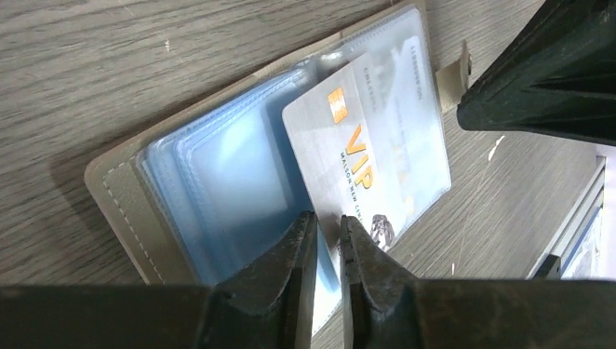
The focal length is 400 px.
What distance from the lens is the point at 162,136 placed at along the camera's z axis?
117 mm

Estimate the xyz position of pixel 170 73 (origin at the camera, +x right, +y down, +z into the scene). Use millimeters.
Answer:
(-39, -29, 117)

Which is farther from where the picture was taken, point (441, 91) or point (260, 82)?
point (441, 91)

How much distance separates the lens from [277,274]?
0.089m

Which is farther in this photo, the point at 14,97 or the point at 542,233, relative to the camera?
the point at 542,233

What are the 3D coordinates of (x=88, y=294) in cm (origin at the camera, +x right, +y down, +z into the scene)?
(-1.9, 1.0, 3.5)

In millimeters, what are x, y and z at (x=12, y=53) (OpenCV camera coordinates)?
(-66, -27, 93)

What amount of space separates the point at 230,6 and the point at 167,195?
61 millimetres

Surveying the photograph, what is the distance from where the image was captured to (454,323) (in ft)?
0.104

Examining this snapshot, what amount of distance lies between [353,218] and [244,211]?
1.43 inches

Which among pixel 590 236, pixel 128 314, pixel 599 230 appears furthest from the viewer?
pixel 599 230

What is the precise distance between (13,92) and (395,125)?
13.4 cm

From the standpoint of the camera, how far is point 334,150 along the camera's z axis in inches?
5.96

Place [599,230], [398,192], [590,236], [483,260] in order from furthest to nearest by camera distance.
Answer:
[599,230] → [590,236] → [483,260] → [398,192]

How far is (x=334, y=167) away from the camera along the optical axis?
152 mm

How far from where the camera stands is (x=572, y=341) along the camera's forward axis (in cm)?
3.0

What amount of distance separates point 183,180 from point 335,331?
0.348 ft

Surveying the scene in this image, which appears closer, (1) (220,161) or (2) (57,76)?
(2) (57,76)

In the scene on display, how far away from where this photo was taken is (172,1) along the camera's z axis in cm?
11.4

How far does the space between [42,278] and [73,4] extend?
68 millimetres

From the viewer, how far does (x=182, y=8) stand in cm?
11.7

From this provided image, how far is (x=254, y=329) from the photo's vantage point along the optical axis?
1.84 inches

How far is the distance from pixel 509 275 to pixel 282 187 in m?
0.271
